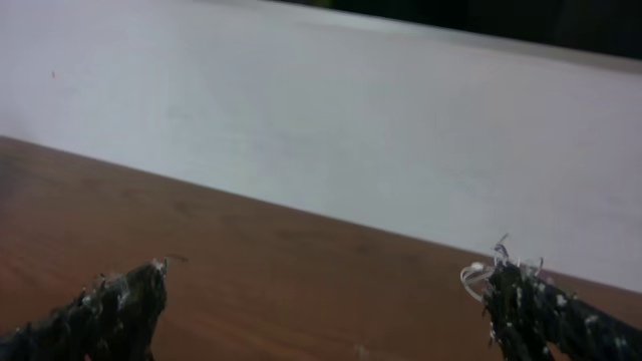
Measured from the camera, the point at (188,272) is 440 millimetres away.
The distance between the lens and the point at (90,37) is 644 millimetres.
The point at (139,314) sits 87 millimetres from the camera.
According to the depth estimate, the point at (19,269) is 393 millimetres from the camera.
